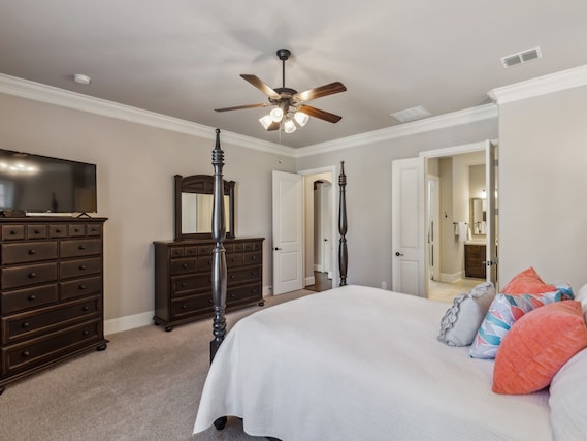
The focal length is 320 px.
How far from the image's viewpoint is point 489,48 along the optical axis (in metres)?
2.51

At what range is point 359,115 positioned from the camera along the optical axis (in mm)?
4019

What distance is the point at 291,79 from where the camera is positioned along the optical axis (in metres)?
2.98

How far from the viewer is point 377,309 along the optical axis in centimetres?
230

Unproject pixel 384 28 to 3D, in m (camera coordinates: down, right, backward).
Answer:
(-1.35, 0.64, -2.23)

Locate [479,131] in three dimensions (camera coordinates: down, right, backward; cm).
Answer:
(-107, 225, -386)

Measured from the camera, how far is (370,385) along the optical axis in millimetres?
1354

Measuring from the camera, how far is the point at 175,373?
8.91ft

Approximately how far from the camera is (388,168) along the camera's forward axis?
15.5ft

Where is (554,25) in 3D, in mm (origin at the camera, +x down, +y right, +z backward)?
(-1360, 1820, -2227)

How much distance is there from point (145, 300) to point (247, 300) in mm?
1362

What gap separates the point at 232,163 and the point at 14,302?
10.3 feet

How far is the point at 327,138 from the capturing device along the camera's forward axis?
17.0 ft

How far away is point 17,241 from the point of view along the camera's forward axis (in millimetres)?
2509

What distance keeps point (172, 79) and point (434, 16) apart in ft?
7.42

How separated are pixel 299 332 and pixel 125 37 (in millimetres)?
2405

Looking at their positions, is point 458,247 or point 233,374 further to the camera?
point 458,247

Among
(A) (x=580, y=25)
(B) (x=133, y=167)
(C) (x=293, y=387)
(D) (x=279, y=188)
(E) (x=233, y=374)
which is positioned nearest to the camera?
(C) (x=293, y=387)

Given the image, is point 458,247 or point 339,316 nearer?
point 339,316

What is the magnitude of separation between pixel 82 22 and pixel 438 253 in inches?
266

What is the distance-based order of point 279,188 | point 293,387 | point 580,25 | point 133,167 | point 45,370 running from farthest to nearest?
point 279,188
point 133,167
point 45,370
point 580,25
point 293,387

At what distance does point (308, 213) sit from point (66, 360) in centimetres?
452

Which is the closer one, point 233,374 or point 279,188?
point 233,374
